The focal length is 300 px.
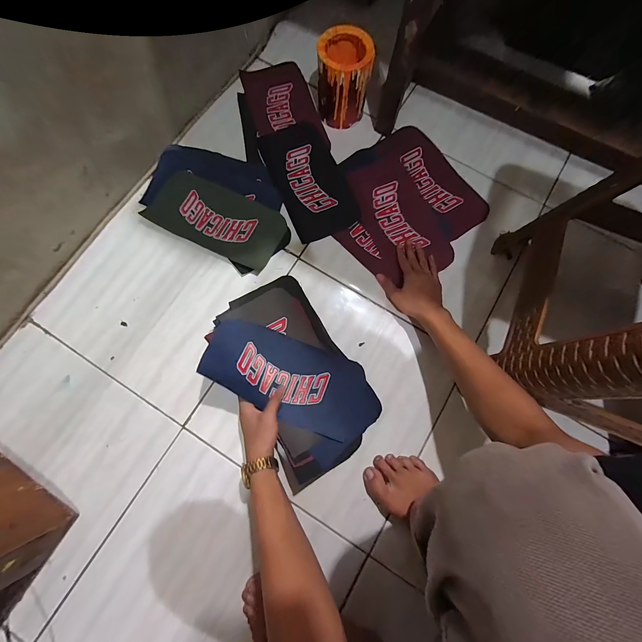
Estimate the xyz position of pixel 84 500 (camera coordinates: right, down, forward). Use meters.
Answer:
(-0.423, 0.320, 0.528)

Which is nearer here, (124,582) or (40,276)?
(124,582)

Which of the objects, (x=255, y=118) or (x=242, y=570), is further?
(x=255, y=118)

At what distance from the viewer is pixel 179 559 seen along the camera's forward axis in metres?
0.502

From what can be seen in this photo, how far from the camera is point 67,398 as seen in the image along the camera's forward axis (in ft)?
1.824

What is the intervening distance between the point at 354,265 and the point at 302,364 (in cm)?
23.2

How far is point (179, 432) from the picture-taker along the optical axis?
1.806 feet

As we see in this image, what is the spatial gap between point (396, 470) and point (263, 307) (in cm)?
38.5

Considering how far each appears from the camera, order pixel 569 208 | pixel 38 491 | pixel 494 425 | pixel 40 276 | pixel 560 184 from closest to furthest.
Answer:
pixel 494 425
pixel 569 208
pixel 38 491
pixel 40 276
pixel 560 184

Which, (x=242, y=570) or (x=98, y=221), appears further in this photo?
(x=98, y=221)

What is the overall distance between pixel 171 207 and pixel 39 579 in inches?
28.10

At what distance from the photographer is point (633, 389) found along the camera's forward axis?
0.989ft

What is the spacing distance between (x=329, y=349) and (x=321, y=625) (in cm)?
36.7

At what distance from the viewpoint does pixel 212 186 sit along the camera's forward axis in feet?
2.171

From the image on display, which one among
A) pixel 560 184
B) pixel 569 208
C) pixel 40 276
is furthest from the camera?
pixel 560 184

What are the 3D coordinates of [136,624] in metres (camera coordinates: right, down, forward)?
(-0.305, 0.499, 0.487)

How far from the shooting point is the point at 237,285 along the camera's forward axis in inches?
23.95

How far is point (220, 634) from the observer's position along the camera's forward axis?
18.83 inches

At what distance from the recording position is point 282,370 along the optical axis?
560 mm

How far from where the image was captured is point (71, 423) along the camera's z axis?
54.5cm

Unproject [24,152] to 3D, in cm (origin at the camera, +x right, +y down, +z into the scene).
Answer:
(-46.9, -26.7, 46.6)

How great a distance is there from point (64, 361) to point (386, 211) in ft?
2.363

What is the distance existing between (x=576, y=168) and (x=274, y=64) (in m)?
0.770
